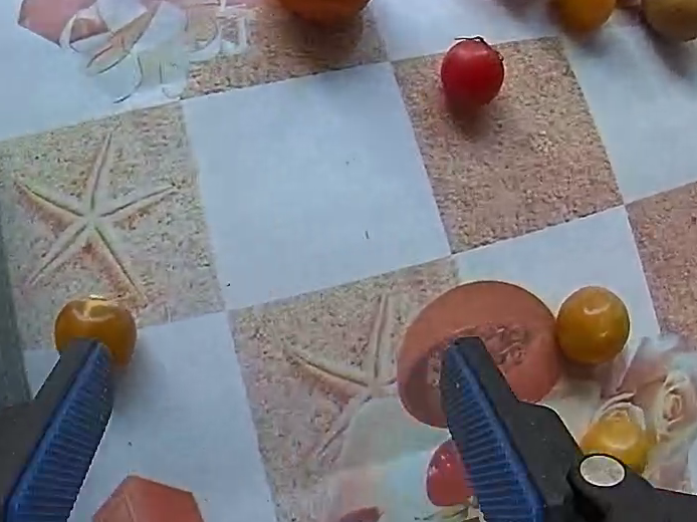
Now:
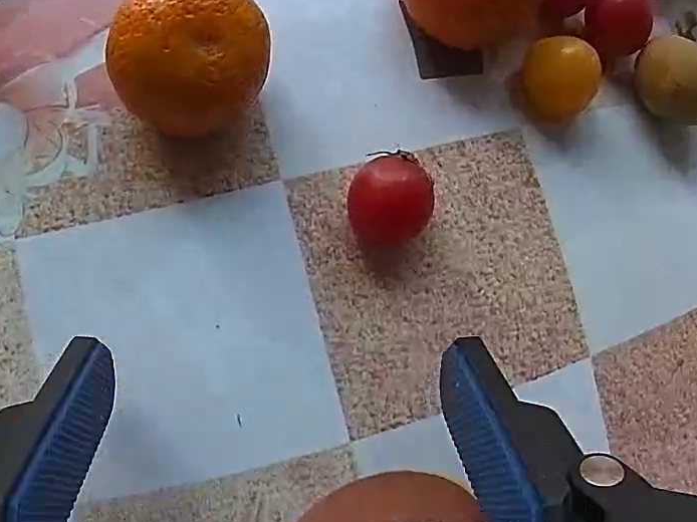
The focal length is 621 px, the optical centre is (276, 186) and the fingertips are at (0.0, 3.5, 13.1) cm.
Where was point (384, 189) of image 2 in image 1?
[468, 63]
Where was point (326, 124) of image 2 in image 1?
[419, 24]
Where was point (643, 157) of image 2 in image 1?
[651, 63]
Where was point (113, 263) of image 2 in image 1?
[263, 117]
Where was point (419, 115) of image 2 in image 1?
[485, 22]
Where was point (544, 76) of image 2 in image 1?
out of view
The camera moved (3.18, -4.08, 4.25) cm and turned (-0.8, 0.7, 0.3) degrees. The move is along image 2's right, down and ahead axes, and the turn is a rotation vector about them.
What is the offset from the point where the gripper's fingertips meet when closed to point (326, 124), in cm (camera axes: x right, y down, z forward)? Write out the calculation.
Match in image 1: (419, 24)
Lens distortion: too large to triangulate
Depth ≈ 15.2 cm
Right of the camera = (x - centre x) × depth / focal length = (326 - 276) × 15.2 / 621 = 1.2 cm
Down from the camera = (y - centre y) × depth / focal length = (124 - 186) × 15.2 / 621 = -1.5 cm
From the fingertips = (right, down, depth) - fingertips = (1.2, -1.5, 15.2) - (0.0, 3.5, 13.1) = (1.2, -5.0, 2.1) cm
If I closed now, would that point be between the fingertips? no
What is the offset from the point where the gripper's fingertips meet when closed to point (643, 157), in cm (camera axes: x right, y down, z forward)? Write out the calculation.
Match in image 1: (651, 63)
Lens distortion: too large to triangulate
Depth ≈ 15.7 cm
Right of the camera ≈ 10.6 cm
Down from the camera ≈ -0.8 cm
From the fingertips = (right, down, depth) - fingertips = (10.6, -0.8, 15.7) - (0.0, 3.5, 13.1) = (10.6, -4.3, 2.6) cm
If I closed now, would that point be between the fingertips? no
